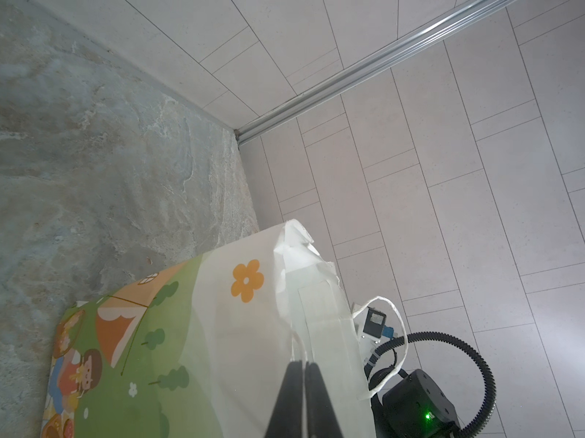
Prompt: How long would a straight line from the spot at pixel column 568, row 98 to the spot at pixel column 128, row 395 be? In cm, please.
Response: approximately 84.2 cm

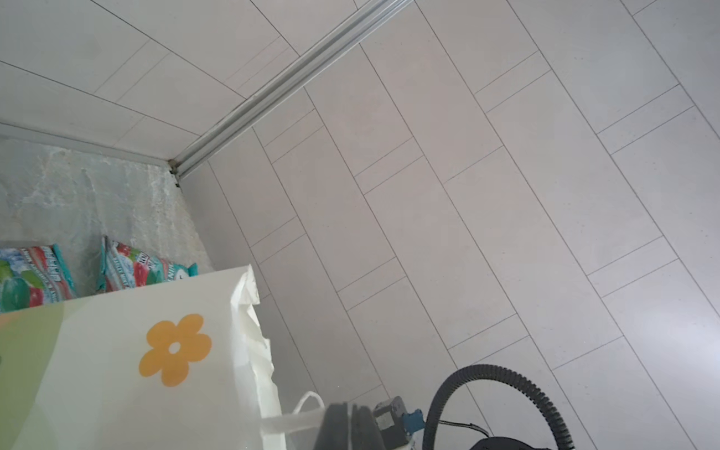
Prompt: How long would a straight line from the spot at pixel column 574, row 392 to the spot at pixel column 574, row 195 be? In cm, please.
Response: approximately 30.2 cm

